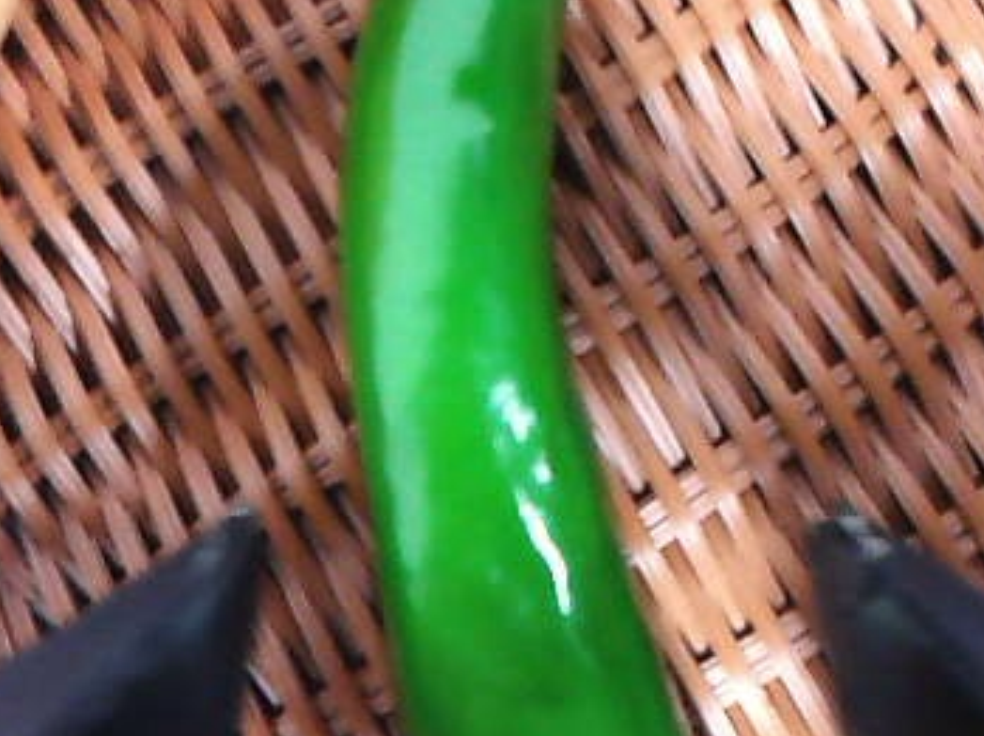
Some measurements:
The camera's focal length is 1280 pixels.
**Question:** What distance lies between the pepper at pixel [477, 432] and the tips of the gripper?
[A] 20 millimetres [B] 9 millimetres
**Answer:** [A] 20 millimetres

